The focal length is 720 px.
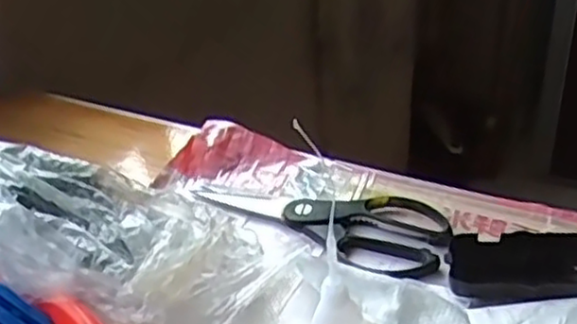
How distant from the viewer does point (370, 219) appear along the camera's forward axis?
567 mm

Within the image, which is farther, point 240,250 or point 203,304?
point 240,250

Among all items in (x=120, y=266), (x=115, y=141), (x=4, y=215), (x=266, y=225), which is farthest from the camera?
(x=115, y=141)

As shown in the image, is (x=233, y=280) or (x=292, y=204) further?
(x=292, y=204)

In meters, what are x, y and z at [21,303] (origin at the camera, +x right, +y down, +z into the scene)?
(-0.176, 0.094, 0.480)

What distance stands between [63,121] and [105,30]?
120.7cm

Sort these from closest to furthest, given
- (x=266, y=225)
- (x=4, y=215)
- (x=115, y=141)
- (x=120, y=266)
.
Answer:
(x=4, y=215) → (x=120, y=266) → (x=266, y=225) → (x=115, y=141)

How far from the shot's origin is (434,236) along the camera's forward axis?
1.795 feet

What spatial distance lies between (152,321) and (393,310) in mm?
160

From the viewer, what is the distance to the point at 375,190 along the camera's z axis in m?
0.61

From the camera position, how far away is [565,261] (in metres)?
0.52

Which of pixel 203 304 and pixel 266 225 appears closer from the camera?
pixel 203 304

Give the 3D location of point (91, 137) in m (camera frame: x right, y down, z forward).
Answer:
(-0.197, -0.023, 0.740)

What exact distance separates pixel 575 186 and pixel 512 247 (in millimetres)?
1459

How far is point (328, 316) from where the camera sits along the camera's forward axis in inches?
17.27

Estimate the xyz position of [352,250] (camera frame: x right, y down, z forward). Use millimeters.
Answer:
(49, 69, 547)

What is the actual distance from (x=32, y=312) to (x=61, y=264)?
4.9 cm

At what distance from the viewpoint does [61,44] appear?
6.469ft

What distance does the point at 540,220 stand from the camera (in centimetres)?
57.9

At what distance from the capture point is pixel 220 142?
2.200 ft

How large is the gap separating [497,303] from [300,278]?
0.14 meters

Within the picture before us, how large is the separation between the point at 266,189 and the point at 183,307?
0.18 meters

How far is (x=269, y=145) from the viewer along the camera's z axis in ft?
2.20
